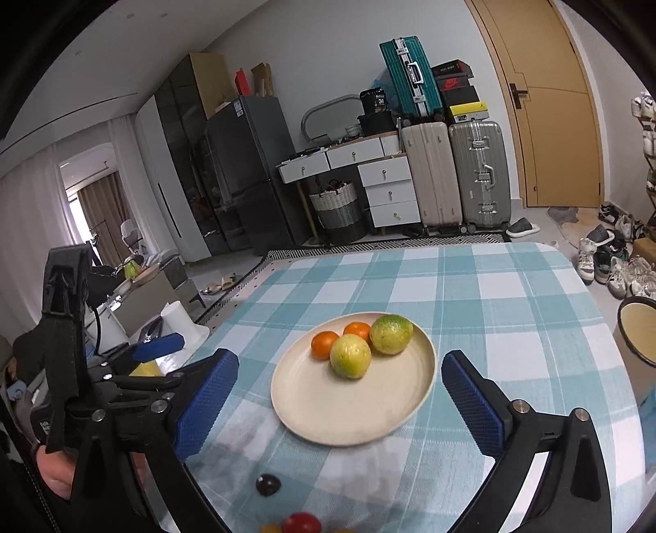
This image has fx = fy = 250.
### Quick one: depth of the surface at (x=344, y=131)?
184 centimetres

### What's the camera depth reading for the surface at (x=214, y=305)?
174 centimetres

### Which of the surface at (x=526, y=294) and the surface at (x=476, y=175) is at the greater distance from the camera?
the surface at (x=476, y=175)

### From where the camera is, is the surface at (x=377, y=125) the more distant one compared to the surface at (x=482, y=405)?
yes

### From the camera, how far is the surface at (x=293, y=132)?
206 centimetres

